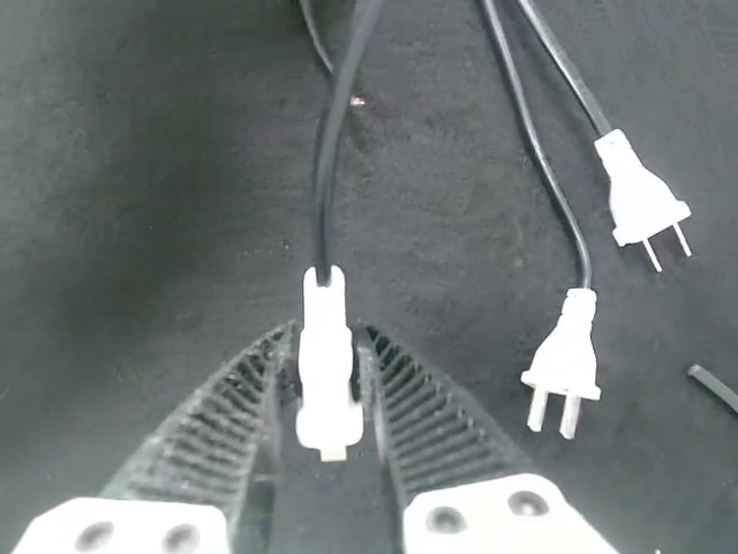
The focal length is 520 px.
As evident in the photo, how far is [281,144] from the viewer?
0.647 feet

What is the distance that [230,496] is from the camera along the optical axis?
0.263 ft

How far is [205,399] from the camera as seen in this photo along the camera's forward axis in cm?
10.0

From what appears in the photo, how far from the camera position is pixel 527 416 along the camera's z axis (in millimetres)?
189

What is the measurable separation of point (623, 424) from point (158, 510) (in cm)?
16.9

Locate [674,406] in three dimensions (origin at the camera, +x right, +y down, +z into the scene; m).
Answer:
(0.113, 0.050, 0.190)

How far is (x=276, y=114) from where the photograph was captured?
19.8cm

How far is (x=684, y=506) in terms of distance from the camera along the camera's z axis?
0.613 ft

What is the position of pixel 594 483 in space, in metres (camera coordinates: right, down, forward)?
(0.083, 0.076, 0.187)

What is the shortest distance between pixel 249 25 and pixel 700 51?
0.176m

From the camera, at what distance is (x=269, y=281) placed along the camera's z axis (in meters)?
0.192

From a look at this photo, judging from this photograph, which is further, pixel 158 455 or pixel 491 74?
pixel 491 74

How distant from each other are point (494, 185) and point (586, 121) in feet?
0.144

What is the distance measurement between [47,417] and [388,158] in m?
0.153

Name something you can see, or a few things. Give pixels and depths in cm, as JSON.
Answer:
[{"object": "white two-prong plug", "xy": [641, 202], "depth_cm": 18.9}]

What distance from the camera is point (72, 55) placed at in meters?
0.199

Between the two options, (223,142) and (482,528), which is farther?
(223,142)
